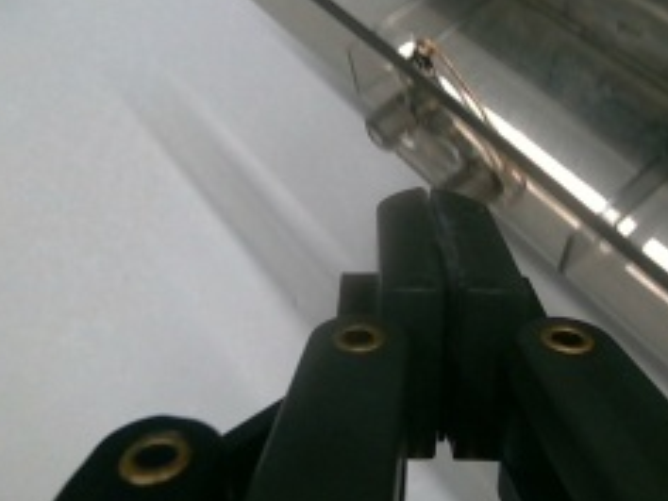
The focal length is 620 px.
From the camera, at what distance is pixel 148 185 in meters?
0.24

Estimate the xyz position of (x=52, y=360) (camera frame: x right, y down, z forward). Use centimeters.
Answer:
(-9.2, 3.6, 21.1)

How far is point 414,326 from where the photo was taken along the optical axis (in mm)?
81

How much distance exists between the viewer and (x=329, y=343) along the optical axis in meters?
0.07

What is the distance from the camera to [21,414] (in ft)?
0.67

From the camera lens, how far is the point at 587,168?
0.711ft

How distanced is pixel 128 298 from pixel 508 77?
16.7 centimetres

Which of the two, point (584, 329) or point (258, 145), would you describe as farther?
point (258, 145)

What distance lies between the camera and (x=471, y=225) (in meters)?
0.10

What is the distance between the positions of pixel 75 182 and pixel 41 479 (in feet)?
0.36

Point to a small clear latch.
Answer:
(440, 145)

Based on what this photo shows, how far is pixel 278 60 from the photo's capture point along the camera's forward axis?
0.27 metres

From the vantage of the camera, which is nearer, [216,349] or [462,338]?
[462,338]

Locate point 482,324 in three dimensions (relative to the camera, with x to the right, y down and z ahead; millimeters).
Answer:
(19, 9, 78)

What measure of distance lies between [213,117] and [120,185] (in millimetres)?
46

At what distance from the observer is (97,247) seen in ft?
0.76

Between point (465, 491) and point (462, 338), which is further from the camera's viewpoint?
point (465, 491)
